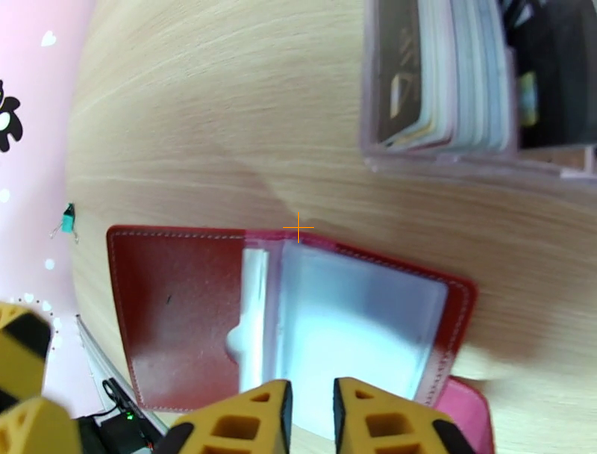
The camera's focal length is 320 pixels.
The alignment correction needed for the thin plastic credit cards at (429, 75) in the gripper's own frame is 2.0 cm to the right and 8.8 cm up.
